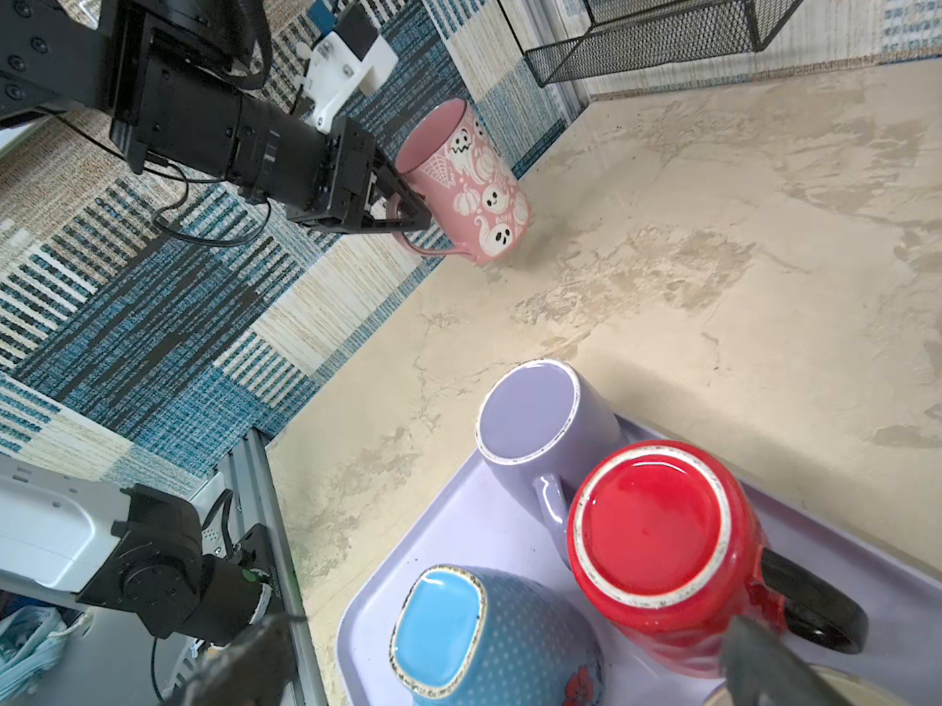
Should the gripper move down or up in the image to line up with the pink mug near 450,164?
Up.
Relative to the camera, is the red mug near 676,567 closer or farther than the pink mug near 450,164?
Closer.
Which object is closer to the gripper's fingertips, the lavender mug near 547,429 or the blue mug near 495,650?
The blue mug.
With the blue mug near 495,650 as the goal, is the required motion of the red mug near 676,567 to the left or to the right in the image?
Left.
Does a leftward translation of the gripper move it toward the pink mug near 450,164? Return a boolean.
True
